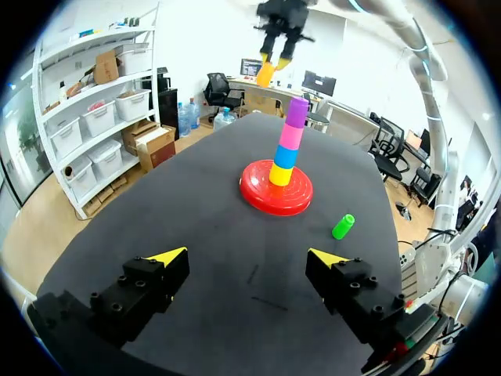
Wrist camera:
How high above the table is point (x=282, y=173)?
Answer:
2.2 inches
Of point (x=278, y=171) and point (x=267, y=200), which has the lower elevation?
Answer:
point (x=267, y=200)
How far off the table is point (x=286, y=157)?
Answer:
3.7 inches
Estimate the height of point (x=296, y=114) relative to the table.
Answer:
7.2 inches
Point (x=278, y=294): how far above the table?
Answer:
0.0 inches
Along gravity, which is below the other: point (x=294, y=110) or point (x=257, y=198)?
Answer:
point (x=257, y=198)
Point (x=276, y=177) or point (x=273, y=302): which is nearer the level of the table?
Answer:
point (x=273, y=302)
